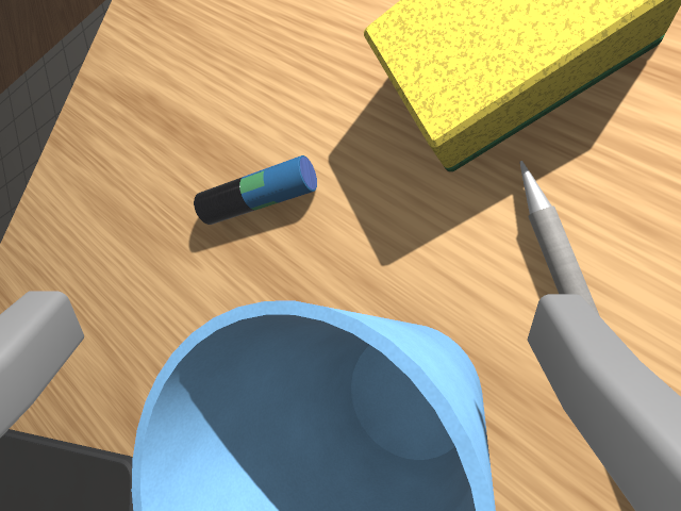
<question>How far should the end effector advance along its axis to be level with the phone?
A: 2.0 in
B: 4.5 in
C: 1.3 in
D: 3.0 in</question>
<answer>D</answer>
<question>Distance the end effector must still advance to draw even with the battery?
A: 4.7 in
B: 9.8 in</question>
<answer>A</answer>
<question>lateral/vertical alignment correction for the phone
A: left 6.5 in, then up 7.6 in
B: left 6.5 in, then down 7.6 in
C: right 6.5 in, then down 7.6 in
D: right 6.5 in, then up 7.6 in</question>
<answer>B</answer>
<question>Move the jaws to point at the sponge: how far each way?
A: right 2.5 in, then down 1.7 in
B: left 2.5 in, then down 1.7 in
C: right 2.5 in, then up 1.7 in
D: left 2.5 in, then up 1.7 in</question>
<answer>C</answer>
<question>Sighting down the gripper, is the battery within 0.8 in of that line?
A: Yes
B: No</question>
<answer>B</answer>
<question>how far till the fingertips are even with the sponge
A: 5.3 in
B: 3.4 in
C: 2.2 in</question>
<answer>B</answer>
<question>Relative to the gripper, where exactly is the surface at 276,128: left/right, above/below, ahead/behind?
A: right 1.1 in, then up 0.0 in, then forward 6.1 in
B: left 1.1 in, then up 0.0 in, then forward 6.1 in</question>
<answer>B</answer>
